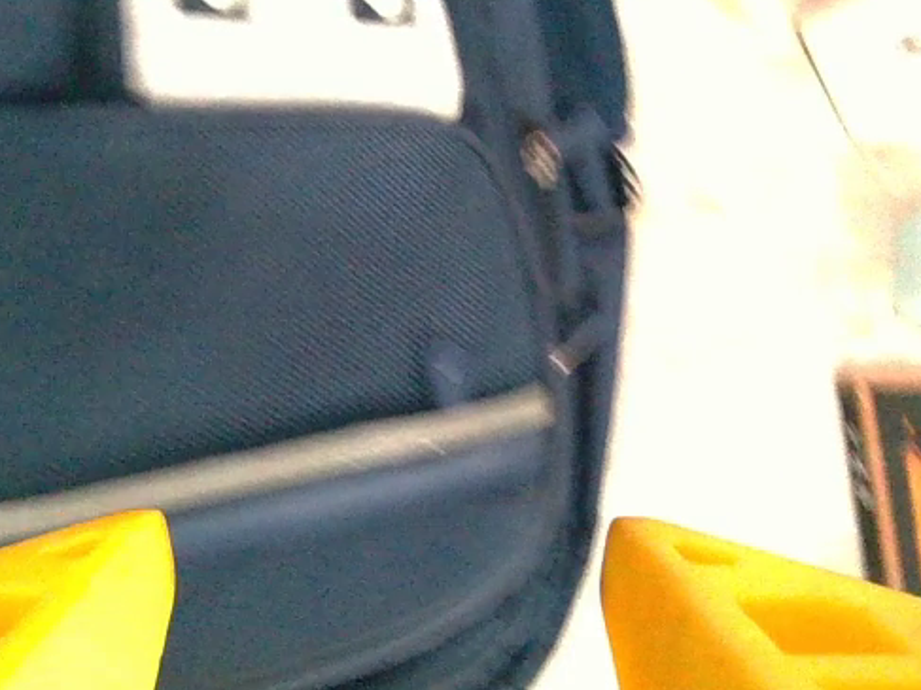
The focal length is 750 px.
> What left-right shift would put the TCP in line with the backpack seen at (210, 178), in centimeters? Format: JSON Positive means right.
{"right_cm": -5.2}
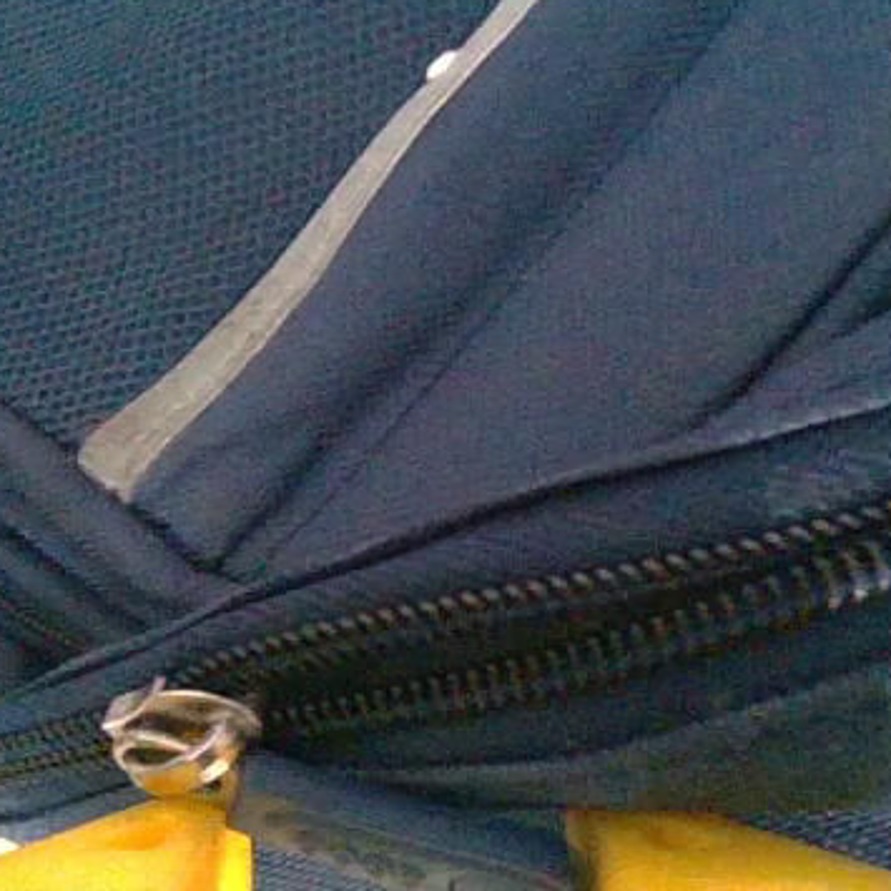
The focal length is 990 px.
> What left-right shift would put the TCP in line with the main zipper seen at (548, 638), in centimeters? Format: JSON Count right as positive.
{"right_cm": 1.0}
